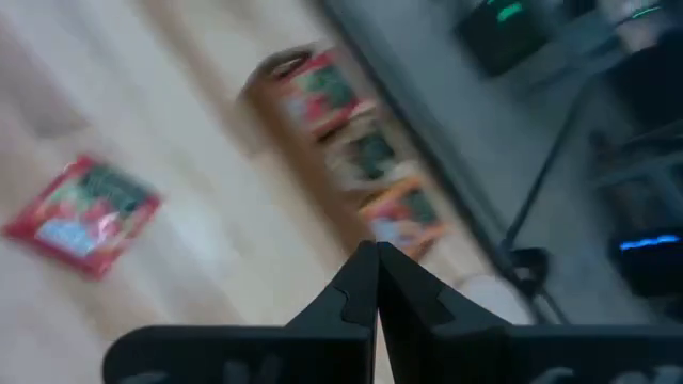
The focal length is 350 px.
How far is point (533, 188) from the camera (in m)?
2.499
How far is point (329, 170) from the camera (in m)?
0.335
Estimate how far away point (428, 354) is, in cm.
6.0
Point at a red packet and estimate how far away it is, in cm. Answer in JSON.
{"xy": [81, 222], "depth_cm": 24.9}
